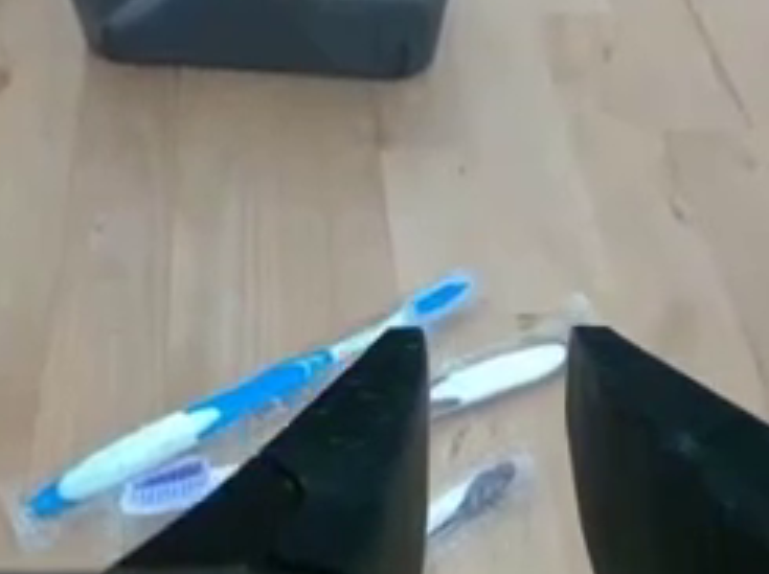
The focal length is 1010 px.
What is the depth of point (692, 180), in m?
0.474
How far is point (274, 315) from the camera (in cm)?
41.0
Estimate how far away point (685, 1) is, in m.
0.569
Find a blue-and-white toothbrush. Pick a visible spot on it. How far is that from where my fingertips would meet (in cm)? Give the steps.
Where the fingertips would meet: pixel (492, 365), depth ≈ 10.9 cm
Blue-and-white toothbrush: pixel (171, 437), depth ≈ 36.7 cm
Ahead = object depth - fingertip depth = 36.7 - 10.9 = 25.8 cm
Right of the fingertips ≈ -9.2 cm
Down from the fingertips ≈ 7.0 cm
Distance = √(ahead² + right² + down²) = √(25.8² + (-9.2)² + 7.0²) = 28.3 cm
